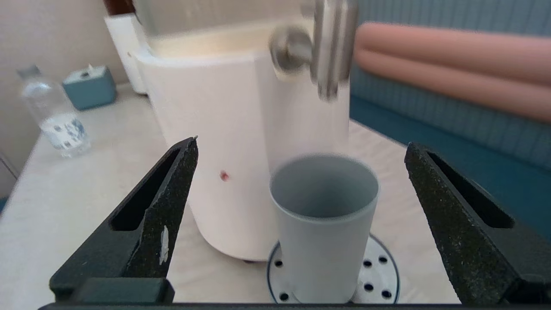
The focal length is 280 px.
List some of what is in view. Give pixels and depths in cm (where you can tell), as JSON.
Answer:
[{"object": "cup", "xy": [324, 224]}, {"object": "dispenser tap", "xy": [329, 48], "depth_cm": 17.2}, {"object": "perforated tray", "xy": [379, 276], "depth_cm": 25.1}]

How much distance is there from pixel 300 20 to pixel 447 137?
1070mm

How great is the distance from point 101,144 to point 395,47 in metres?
1.08

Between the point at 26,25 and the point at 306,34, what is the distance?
3.385 ft

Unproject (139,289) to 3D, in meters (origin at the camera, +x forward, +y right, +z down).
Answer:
(0.061, -0.029, 0.028)

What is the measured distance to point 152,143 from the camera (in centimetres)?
61.4

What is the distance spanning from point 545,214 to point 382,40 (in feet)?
2.68

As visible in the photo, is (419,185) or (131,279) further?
(419,185)

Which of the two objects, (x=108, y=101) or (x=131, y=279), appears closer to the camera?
(x=131, y=279)

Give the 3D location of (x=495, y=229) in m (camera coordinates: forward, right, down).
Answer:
(0.075, 0.060, 0.018)

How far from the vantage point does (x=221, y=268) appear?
12.89 inches

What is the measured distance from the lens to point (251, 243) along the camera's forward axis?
30.2 centimetres

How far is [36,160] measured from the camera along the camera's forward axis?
2.013ft

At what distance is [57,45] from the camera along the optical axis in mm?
889

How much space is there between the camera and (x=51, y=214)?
45.1 centimetres

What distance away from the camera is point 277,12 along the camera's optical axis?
207 millimetres

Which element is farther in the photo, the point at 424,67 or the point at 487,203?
the point at 424,67

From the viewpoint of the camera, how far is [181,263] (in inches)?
13.41
